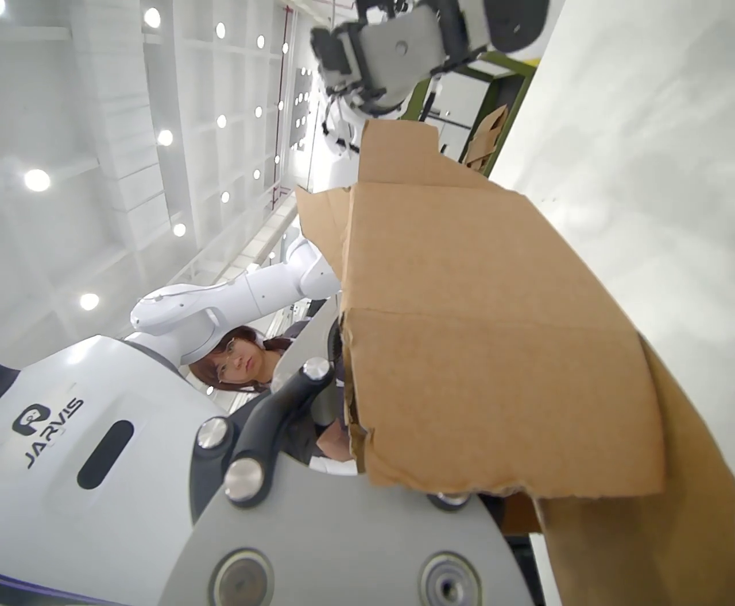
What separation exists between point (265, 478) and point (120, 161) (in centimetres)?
492.5

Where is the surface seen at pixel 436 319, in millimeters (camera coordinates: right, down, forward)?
(19, 7, 68)

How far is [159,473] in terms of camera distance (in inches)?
11.23

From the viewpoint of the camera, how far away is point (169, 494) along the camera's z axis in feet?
0.920

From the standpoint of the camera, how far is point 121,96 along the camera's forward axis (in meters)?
3.236

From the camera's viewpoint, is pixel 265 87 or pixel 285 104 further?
pixel 285 104

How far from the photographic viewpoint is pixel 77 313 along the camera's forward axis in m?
3.381

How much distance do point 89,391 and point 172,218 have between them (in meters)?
5.170

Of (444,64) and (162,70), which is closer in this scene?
(444,64)

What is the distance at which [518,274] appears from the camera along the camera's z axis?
0.080 meters

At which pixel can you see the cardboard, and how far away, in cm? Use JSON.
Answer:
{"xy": [488, 345], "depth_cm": 6.4}

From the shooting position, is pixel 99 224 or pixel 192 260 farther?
pixel 192 260

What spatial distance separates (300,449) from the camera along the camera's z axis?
0.238 feet

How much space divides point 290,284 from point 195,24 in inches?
217.72

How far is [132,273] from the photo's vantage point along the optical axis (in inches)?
156.97

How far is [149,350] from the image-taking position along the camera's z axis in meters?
0.407

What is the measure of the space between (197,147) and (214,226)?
4.628 feet

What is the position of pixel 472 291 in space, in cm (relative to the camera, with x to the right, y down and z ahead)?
(3.1, 0.0, 7.5)
